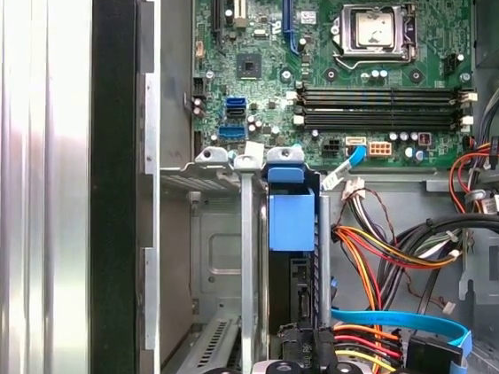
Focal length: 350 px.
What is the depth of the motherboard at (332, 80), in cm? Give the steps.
Real span ~ 24.3 cm
Edges: (193, 80), (471, 80)
Span in pixels = 471 - 193 = 278 px
Distance from the camera = focal length * real span / span in pixels = 350 * 24.3 / 278 = 30.6 cm
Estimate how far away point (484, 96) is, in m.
0.32
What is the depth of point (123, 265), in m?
0.15
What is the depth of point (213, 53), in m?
0.31
